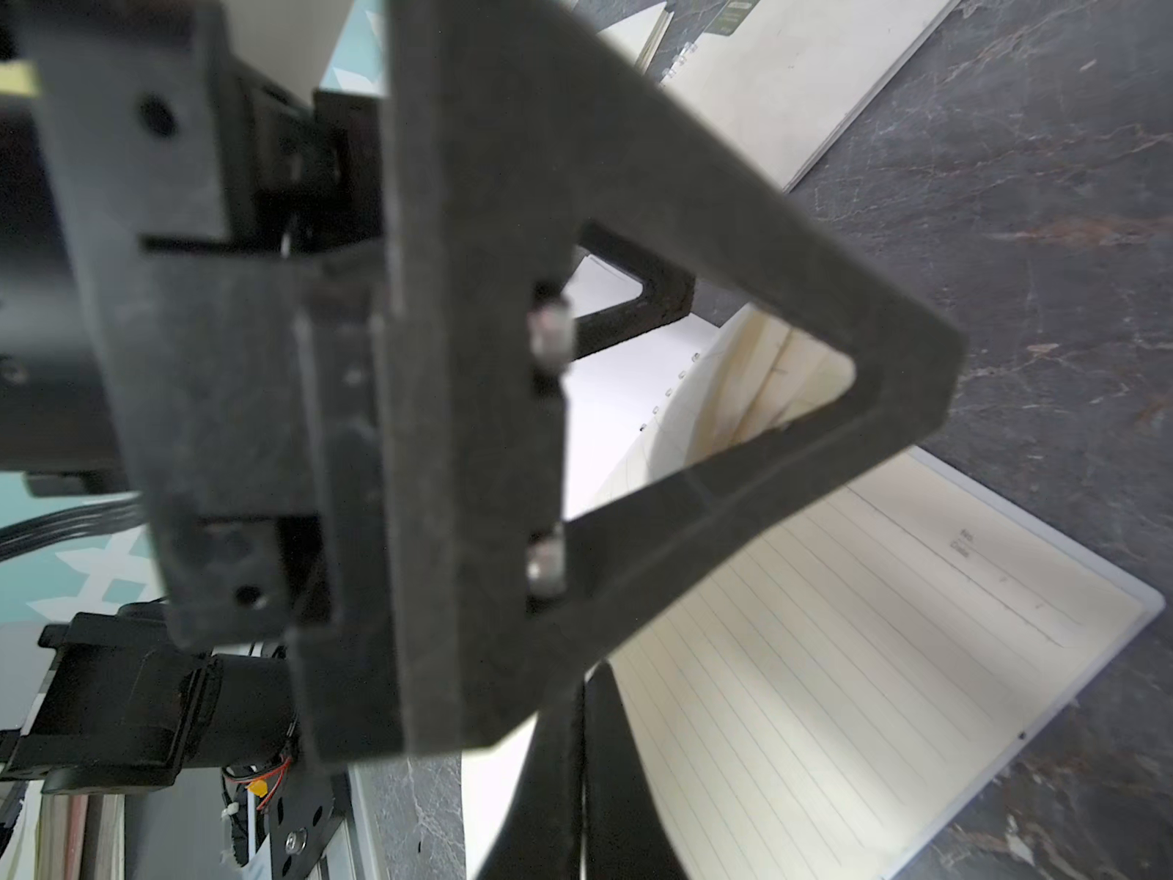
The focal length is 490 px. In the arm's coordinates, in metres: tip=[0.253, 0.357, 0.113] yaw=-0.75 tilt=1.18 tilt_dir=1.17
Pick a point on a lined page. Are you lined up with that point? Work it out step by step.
Lined page: pixel (836, 688)
Where the gripper would land, going straight down: (788, 739)
Gap right in the picture ≈ 0.019 m
Gap up in the picture ≈ 0.012 m
Picture right, in the arm's axes = (cos(yaw), sin(yaw)) = (cos(-0.75), sin(-0.75)) = (0.732, -0.682)
Picture up, in the arm's axes = (-sin(yaw), cos(yaw)) = (0.682, 0.732)
Move = gap right × picture right + gap up × picture up = 0.019 × (0.732, -0.682) + 0.012 × (0.682, 0.732) = (0.022, -0.004) m
New position = tip + move = (0.253, 0.357) + (0.022, -0.004) = (0.275, 0.353) m
Length of the move = √(0.022² + (-0.004)²) = 0.022 m
Lined up (within 0.02 m)? 0.022 ≥ 0.02, so no
